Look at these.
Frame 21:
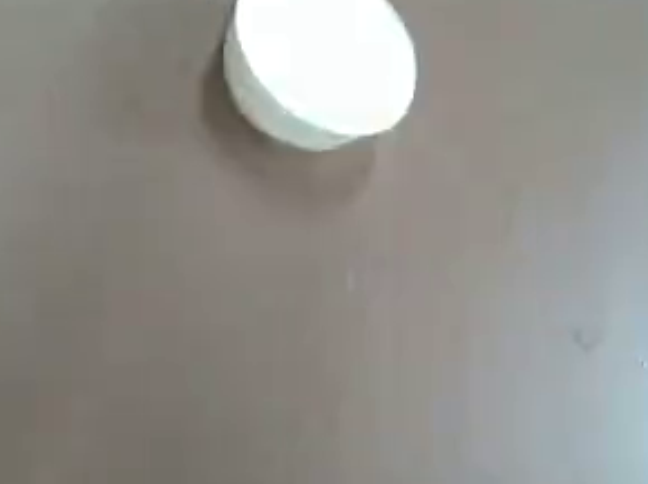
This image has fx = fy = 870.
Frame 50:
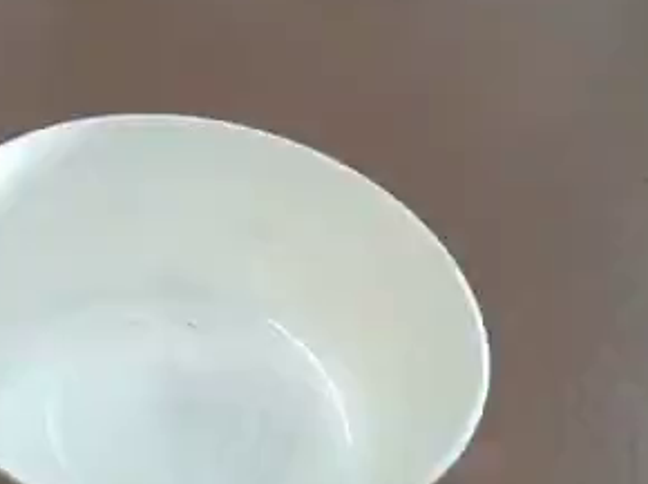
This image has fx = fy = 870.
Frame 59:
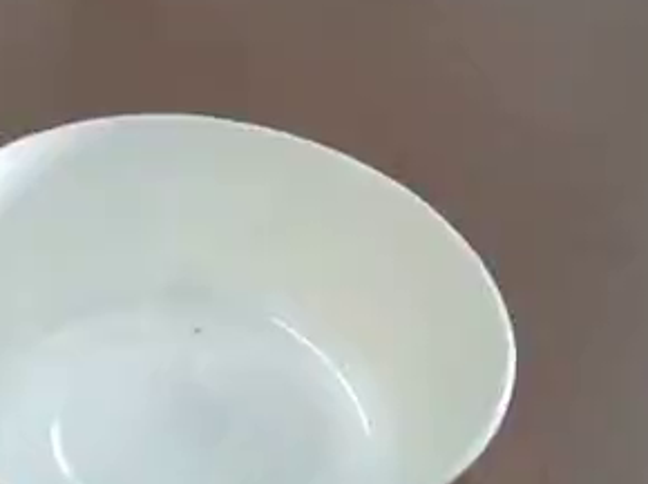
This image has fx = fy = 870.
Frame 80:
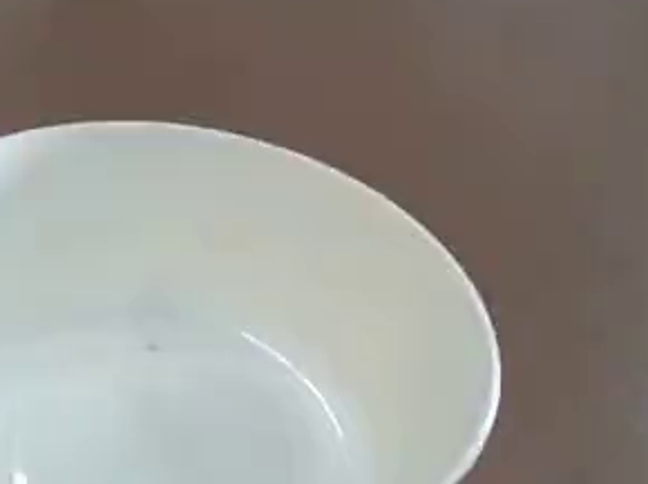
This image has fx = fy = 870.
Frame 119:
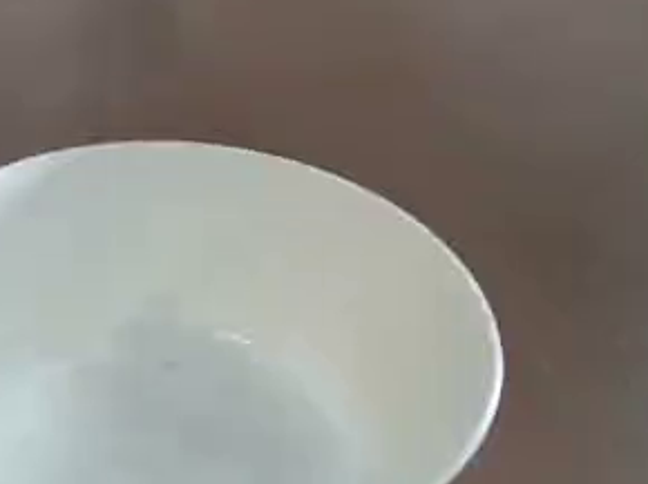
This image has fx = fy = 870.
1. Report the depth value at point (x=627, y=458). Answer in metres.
0.22
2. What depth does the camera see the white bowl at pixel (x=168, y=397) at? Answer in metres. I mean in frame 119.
0.19
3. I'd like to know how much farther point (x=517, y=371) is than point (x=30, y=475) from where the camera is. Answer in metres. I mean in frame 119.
0.07
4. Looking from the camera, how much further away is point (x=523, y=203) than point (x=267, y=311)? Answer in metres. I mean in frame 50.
0.10
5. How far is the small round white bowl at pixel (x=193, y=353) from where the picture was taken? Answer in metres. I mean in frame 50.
0.21
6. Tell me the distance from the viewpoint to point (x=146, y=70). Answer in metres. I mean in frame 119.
0.34
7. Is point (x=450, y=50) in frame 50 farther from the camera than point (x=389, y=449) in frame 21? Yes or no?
no
